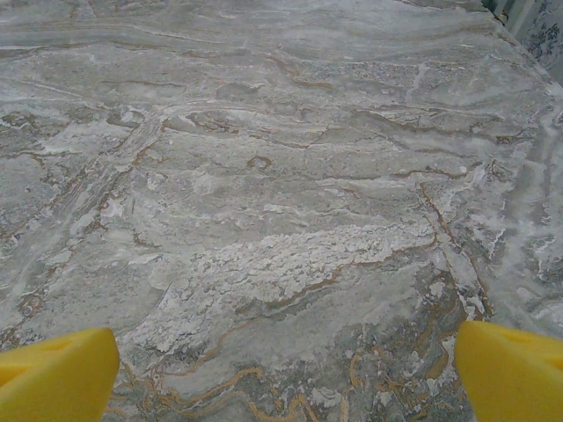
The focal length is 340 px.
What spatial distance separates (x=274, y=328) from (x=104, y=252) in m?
0.10

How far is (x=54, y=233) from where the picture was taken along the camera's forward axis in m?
0.18

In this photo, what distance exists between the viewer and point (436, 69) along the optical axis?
10.82 inches

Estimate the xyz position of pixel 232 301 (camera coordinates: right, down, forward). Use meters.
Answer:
(-0.023, 0.041, 0.158)

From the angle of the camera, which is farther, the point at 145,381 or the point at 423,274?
the point at 423,274

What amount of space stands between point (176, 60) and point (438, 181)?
0.23 metres

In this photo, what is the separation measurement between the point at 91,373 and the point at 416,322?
127mm

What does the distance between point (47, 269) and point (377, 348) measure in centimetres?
16.0

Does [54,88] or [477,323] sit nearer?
[477,323]

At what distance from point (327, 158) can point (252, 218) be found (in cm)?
6.4

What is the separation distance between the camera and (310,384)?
5.38 inches

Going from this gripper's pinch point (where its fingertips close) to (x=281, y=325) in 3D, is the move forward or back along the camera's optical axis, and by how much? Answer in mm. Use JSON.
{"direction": "forward", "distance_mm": 58}

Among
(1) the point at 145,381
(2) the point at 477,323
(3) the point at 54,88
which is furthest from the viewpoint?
(3) the point at 54,88

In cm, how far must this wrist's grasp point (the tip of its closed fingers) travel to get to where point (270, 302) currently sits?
6.5

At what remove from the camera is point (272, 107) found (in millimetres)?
244

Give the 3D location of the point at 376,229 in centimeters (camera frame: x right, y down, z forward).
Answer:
(5.0, 0.9, 18.2)

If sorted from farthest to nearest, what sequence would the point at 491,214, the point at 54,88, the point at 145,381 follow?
the point at 54,88, the point at 491,214, the point at 145,381

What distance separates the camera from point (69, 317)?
153 mm

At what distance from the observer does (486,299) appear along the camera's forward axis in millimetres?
158

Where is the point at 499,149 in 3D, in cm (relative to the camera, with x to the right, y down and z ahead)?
(13.9, -3.9, 21.8)

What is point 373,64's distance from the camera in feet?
0.91

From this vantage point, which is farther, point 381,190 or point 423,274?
point 381,190

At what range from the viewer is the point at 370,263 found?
6.68 inches

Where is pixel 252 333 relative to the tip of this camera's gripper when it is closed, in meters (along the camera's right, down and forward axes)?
(-0.014, 0.018, 0.055)

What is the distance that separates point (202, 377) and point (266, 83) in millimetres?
209

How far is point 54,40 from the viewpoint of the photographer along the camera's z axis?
30.4 cm

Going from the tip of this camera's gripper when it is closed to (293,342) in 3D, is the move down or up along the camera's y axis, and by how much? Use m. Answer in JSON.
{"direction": "down", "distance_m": 0.021}
